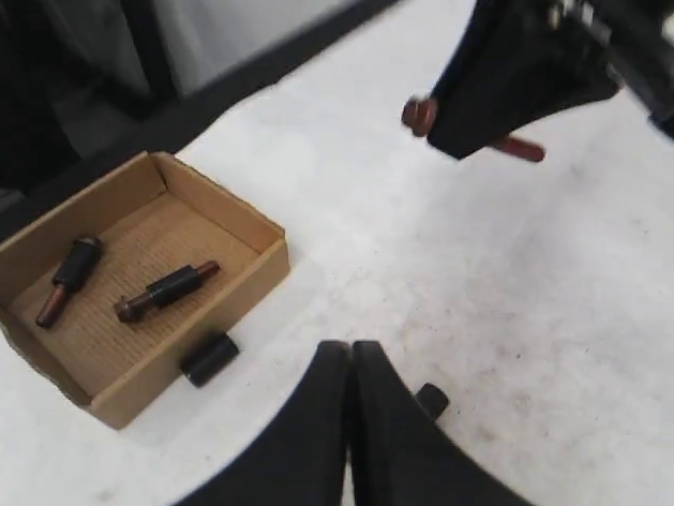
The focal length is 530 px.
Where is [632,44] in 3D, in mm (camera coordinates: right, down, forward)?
(98, -69, 175)

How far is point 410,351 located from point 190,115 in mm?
276

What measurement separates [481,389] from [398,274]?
89 millimetres

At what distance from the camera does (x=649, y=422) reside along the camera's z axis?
11.73 inches

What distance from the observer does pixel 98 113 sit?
1.588 metres

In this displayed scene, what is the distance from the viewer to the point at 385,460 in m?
0.072

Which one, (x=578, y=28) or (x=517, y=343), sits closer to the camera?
(x=578, y=28)

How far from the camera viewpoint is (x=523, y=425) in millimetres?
300

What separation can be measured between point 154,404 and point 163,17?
1.235m

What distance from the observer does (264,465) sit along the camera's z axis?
0.233 feet

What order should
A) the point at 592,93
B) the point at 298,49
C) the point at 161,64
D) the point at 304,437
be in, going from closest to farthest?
the point at 304,437 → the point at 592,93 → the point at 298,49 → the point at 161,64

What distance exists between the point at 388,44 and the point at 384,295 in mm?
272

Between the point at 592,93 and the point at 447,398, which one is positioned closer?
the point at 592,93

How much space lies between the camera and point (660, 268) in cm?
35.1

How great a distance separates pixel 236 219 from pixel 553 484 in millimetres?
244

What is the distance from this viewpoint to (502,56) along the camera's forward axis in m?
0.196

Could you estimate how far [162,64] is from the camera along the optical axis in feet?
4.759

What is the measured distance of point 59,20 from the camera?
1658mm

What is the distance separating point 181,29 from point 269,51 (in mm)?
912

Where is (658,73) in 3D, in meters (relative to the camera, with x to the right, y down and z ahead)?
(0.105, -0.059, 0.172)

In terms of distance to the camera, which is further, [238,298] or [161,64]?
[161,64]

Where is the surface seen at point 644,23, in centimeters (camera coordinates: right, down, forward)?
(10.1, -7.6, 17.3)

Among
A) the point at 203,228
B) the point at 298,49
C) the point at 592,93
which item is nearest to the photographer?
the point at 592,93
